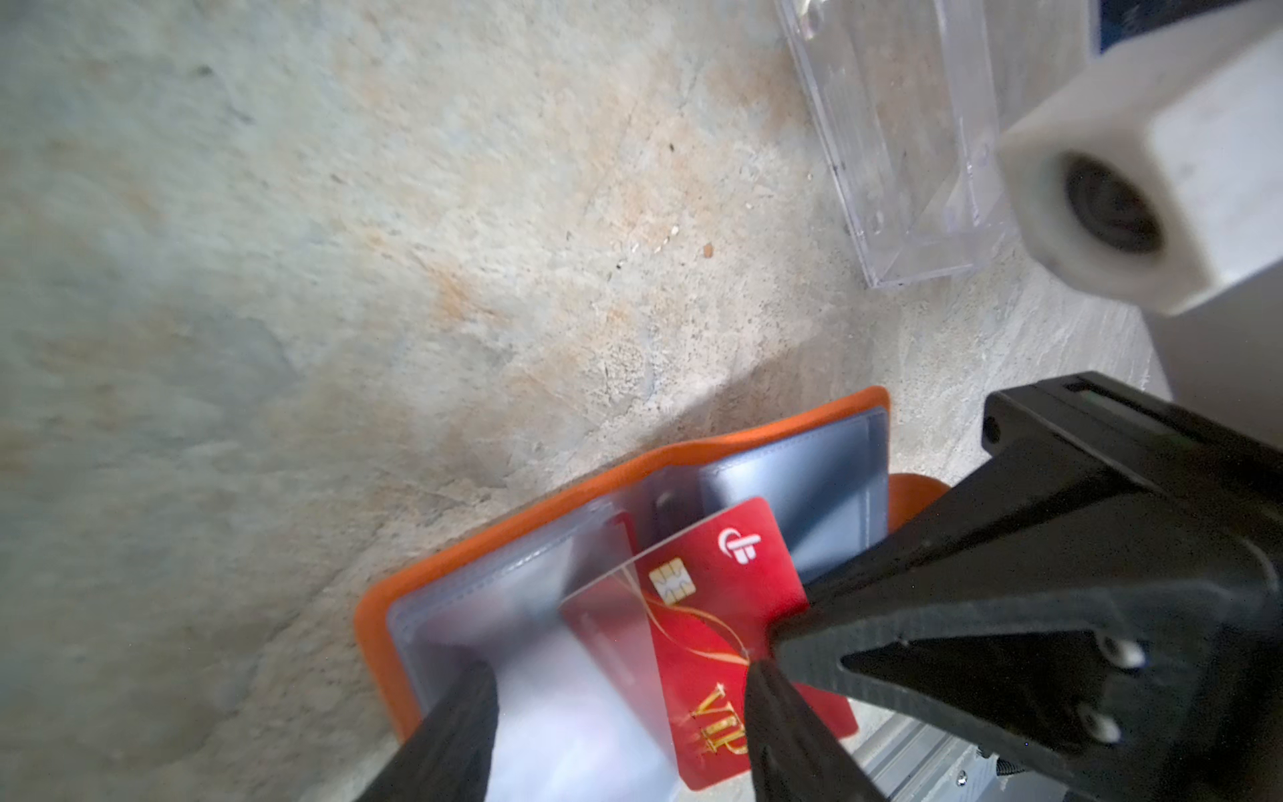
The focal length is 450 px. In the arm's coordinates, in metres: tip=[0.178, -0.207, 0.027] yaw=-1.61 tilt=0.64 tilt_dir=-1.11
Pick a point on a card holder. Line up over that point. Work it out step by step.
Card holder: at (375, 645)
Where the gripper would land: (573, 640)
Offset right in the picture ≈ -0.040 m
Offset up in the picture ≈ 0.011 m
Picture right, in the arm's axes = (cos(yaw), sin(yaw)) = (cos(-1.61), sin(-1.61)) = (-0.039, -0.999)
Picture up, in the arm's axes = (-sin(yaw), cos(yaw)) = (0.999, -0.039)
Move = offset right × picture right + offset up × picture up = -0.040 × (-0.039, -0.999) + 0.011 × (0.999, -0.039) = (0.013, 0.040) m
Goal = tip + move = (0.178, -0.207) + (0.013, 0.040) = (0.191, -0.167) m
Length of the move = √(0.013² + 0.040²) = 0.042 m
Lined up before the move (within 0.02 m)? 0.042 ≥ 0.02, so no
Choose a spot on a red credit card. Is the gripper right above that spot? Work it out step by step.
Red credit card: at (757, 577)
Where the gripper would land: (573, 640)
Offset right in the picture ≈ 0.040 m
Offset up in the picture ≈ 0.013 m
Picture right, in the arm's axes = (cos(yaw), sin(yaw)) = (cos(-1.61), sin(-1.61)) = (-0.039, -0.999)
Picture up, in the arm's axes = (-sin(yaw), cos(yaw)) = (0.999, -0.039)
Move = offset right × picture right + offset up × picture up = 0.040 × (-0.039, -0.999) + 0.013 × (0.999, -0.039) = (0.011, -0.040) m
Goal = tip + move = (0.178, -0.207) + (0.011, -0.040) = (0.189, -0.247) m
Length of the move = √(0.011² + (-0.040)²) = 0.041 m
Lined up (within 0.02 m)? 0.041 ≥ 0.02, so no
